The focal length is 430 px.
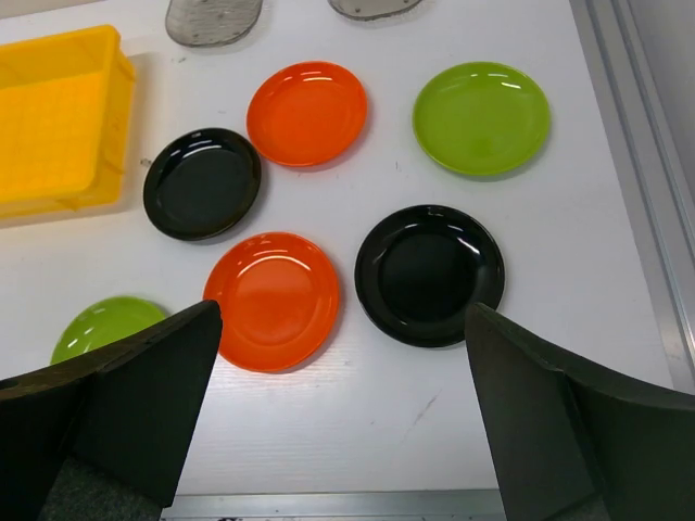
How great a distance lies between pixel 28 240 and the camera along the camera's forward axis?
0.54 m

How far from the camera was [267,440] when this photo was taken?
42.2 centimetres

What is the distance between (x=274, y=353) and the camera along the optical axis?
0.44 m

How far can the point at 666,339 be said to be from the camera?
401mm

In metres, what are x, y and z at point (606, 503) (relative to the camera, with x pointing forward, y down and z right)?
(0.069, 0.040, 0.041)

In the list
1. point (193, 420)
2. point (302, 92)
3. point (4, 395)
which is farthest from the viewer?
point (302, 92)

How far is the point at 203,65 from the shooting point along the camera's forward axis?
58.6 cm

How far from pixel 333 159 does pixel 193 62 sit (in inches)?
10.57

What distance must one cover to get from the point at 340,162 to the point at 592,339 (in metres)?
0.33

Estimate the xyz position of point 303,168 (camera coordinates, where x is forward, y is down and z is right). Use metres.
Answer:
(0.511, -0.106, -0.064)

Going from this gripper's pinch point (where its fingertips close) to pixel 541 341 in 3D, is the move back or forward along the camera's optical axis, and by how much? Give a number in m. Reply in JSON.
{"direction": "back", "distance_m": 0.045}

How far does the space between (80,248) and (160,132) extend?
0.18 m

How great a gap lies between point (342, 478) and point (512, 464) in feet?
1.12

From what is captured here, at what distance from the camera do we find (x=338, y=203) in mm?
490

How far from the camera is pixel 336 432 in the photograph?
1.360 ft

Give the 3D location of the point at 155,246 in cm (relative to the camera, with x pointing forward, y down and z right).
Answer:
(50.8, -1.3, -24.1)

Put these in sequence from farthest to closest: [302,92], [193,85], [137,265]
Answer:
[193,85] > [302,92] > [137,265]

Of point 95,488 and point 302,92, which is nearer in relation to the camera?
point 95,488

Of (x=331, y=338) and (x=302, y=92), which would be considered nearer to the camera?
(x=331, y=338)

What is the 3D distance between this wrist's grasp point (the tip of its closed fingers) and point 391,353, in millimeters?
294

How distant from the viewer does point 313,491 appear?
40.2 centimetres

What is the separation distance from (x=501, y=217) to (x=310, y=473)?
1.063ft

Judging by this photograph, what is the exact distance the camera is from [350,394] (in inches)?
16.67

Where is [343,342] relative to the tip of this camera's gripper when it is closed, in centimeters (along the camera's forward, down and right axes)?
(29.1, 6.9, -0.8)

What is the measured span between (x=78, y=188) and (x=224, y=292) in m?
0.20

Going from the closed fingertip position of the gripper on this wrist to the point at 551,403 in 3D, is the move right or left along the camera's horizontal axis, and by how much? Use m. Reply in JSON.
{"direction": "right", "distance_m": 0.044}
